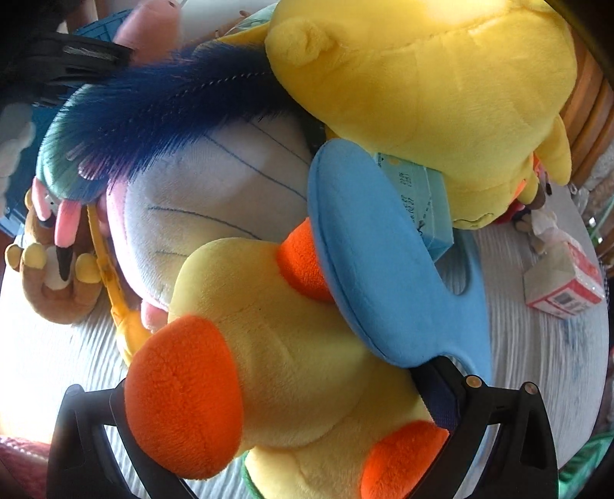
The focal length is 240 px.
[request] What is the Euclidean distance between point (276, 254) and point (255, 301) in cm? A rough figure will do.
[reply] About 2 cm.
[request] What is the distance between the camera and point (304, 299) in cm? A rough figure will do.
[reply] About 8 cm.
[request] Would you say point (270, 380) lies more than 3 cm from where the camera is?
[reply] Yes.
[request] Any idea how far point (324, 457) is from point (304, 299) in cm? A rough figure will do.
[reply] About 6 cm.
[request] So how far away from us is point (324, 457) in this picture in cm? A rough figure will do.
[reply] About 7 cm.
